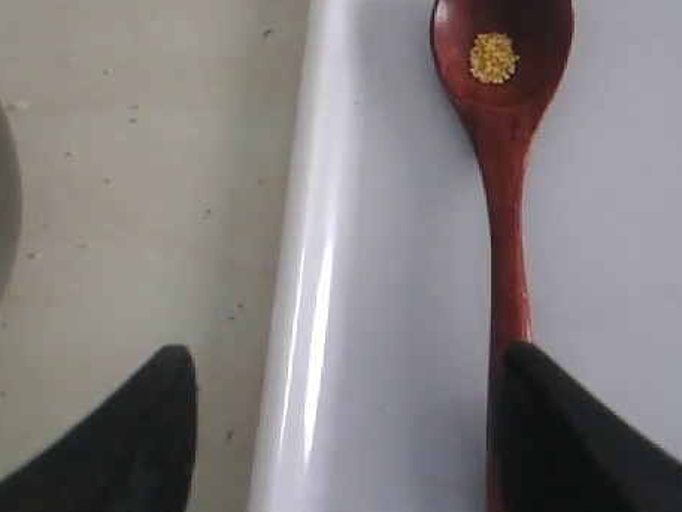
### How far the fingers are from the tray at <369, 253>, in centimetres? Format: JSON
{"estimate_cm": 10.0}

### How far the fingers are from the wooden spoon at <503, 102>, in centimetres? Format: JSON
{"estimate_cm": 12.4}

